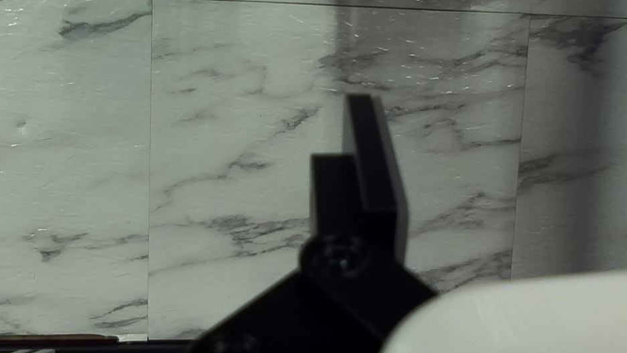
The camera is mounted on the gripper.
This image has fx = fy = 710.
[request] Please report the distance between the lens and point (x=20, y=290).
[reply] Close to 56.3 cm.
[request] Is the camera more than 90 cm away from point (x=267, y=201)?
[reply] no
[request] What depth would a depth sensor at the camera report for point (x=513, y=167)?
[reply] 61.2 cm from the camera.
[request] Estimate the distance between the camera and point (x=35, y=183).
[reply] 54.9 cm.
[request] Report the depth value at point (x=239, y=193).
[reply] The camera is 57.7 cm from point (x=239, y=193).
[request] So how far is point (x=35, y=183) from point (x=548, y=132)?
[reply] Straight line: 42.5 cm.
